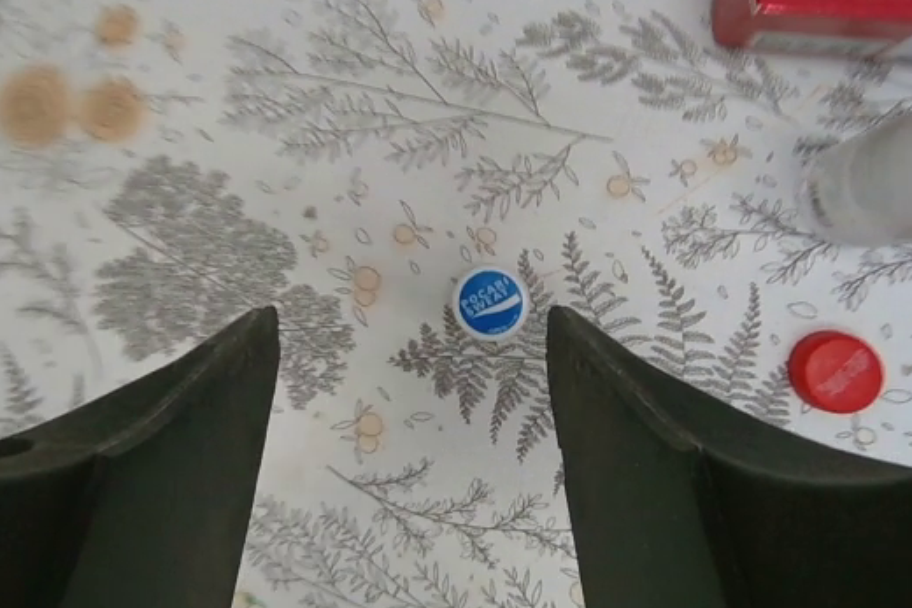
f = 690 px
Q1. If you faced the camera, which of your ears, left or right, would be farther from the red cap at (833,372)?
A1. right

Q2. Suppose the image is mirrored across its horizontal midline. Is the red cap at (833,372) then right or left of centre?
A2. right

